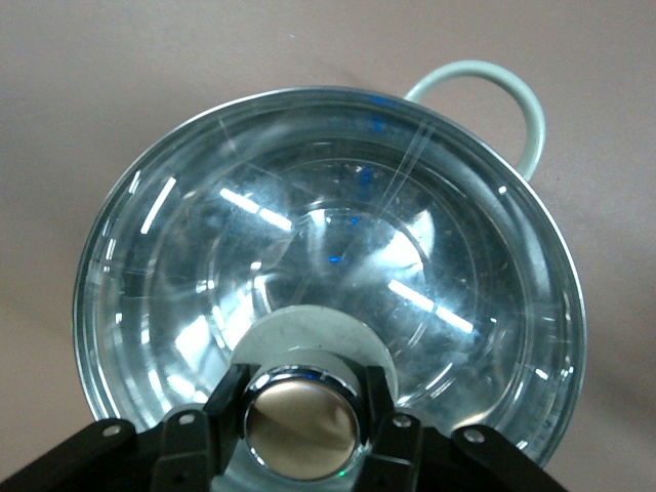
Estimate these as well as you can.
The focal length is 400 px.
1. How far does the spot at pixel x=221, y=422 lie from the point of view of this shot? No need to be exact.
About 12 centimetres from the camera.
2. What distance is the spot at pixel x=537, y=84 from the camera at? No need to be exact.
It's about 29 centimetres away.
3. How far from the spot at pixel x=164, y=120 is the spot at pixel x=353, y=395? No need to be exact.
Roughly 27 centimetres in a straight line.
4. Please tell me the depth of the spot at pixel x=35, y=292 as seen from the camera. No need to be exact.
Roughly 35 centimetres from the viewpoint.
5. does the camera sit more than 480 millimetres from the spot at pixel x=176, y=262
No.
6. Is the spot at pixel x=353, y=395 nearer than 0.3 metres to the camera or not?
Yes.
